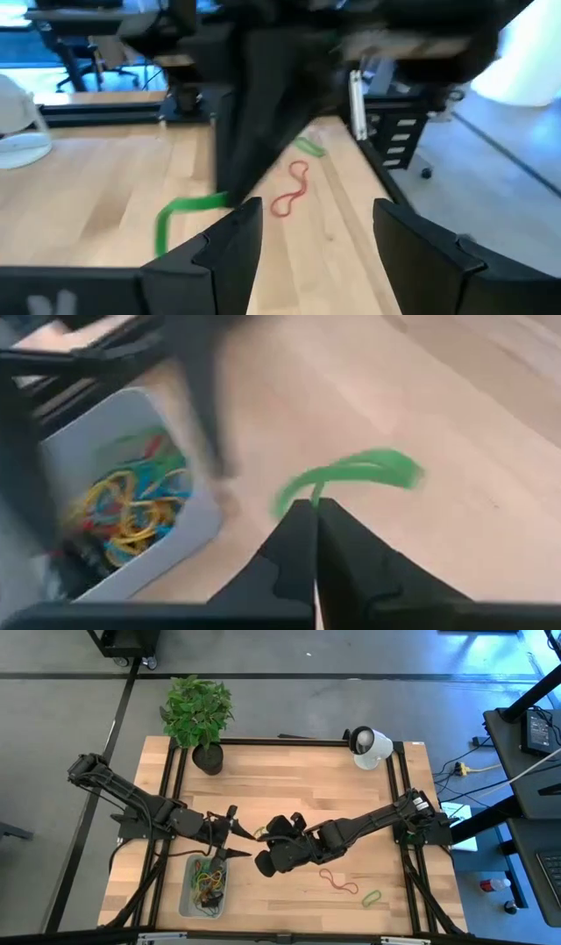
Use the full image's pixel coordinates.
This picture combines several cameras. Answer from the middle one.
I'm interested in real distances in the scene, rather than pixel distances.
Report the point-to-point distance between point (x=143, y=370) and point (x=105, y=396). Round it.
5 cm.

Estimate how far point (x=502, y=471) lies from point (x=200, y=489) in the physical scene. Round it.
25 cm.

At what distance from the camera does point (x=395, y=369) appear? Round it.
41 cm.

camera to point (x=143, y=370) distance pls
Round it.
48 cm.

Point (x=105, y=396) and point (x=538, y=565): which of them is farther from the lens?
Point (x=105, y=396).

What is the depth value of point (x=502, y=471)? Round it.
35 cm.

